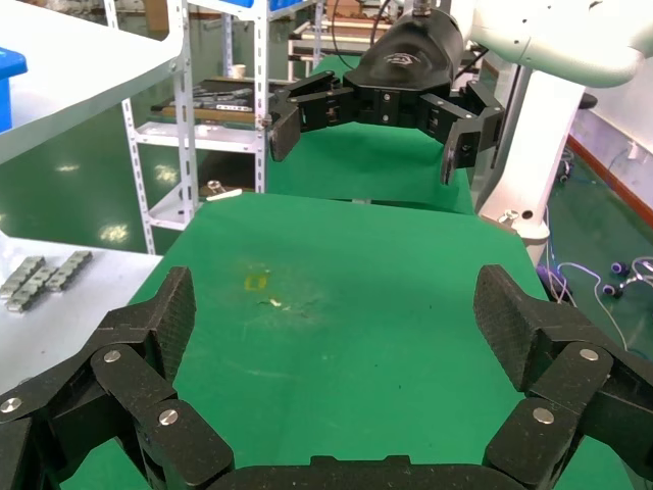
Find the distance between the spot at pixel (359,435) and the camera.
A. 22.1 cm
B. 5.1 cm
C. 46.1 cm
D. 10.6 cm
C
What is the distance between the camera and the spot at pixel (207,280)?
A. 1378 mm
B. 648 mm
B
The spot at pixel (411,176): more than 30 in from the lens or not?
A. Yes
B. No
A
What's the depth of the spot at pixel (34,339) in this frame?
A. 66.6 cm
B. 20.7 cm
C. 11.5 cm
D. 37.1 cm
A
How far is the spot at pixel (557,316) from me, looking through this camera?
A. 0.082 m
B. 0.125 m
B
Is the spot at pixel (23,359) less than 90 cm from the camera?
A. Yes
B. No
A
